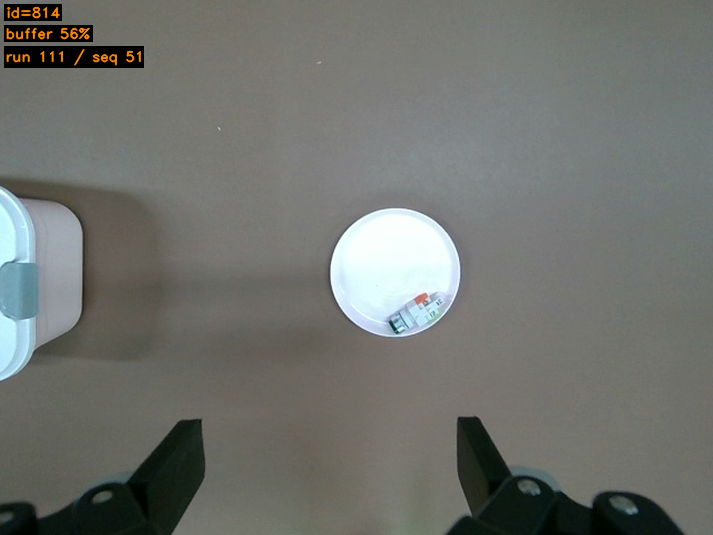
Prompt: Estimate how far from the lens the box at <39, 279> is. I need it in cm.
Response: about 50.3 cm

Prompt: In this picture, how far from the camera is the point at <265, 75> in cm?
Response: about 59.7 cm

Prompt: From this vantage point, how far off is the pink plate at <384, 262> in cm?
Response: about 62.6 cm

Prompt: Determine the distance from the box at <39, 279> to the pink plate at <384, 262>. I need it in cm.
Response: about 43.2 cm

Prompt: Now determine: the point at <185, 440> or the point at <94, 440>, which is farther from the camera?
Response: the point at <94, 440>

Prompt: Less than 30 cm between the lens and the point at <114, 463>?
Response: no

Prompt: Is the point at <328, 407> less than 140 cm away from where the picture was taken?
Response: yes

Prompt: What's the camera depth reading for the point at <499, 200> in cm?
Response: about 61.4 cm

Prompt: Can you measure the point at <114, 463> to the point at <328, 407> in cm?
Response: about 35.6 cm

